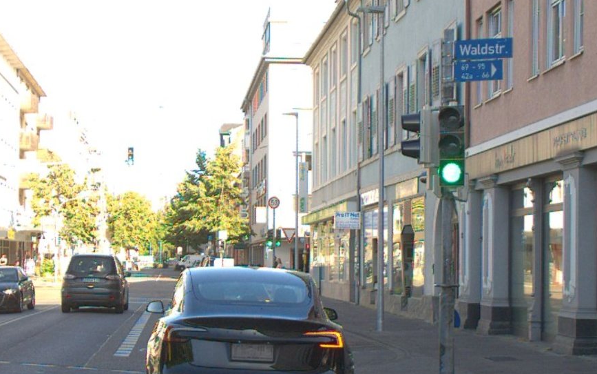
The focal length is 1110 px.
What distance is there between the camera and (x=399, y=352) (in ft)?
65.0

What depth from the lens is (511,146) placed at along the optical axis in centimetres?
2273

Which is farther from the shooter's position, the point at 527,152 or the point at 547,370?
the point at 527,152

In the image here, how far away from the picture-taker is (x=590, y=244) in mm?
19021

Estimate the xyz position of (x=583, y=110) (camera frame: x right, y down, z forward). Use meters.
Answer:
(4.70, -1.20, 18.86)

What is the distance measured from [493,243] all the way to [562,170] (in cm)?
371

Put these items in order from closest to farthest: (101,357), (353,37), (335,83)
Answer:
(101,357) < (353,37) < (335,83)

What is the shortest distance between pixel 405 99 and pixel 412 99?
1045mm

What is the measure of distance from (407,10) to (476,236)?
9.96 meters

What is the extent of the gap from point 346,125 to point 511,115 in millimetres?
22120

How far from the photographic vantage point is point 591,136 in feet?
60.6

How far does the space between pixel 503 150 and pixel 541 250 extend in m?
2.50

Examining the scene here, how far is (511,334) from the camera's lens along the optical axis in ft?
74.7

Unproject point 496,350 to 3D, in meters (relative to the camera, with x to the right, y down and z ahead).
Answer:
(3.44, 2.72, 19.51)

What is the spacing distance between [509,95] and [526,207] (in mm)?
2218

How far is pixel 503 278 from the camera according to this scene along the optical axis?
23876 mm

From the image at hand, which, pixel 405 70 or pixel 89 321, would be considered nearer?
pixel 89 321

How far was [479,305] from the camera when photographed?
1006 inches

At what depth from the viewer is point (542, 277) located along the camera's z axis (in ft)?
71.4

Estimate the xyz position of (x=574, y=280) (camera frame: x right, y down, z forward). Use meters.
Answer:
(4.65, 1.51, 19.14)

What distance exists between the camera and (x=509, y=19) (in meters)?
23.6

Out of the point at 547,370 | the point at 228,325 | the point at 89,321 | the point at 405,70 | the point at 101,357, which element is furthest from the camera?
the point at 405,70

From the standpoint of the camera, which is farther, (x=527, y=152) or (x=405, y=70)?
(x=405, y=70)
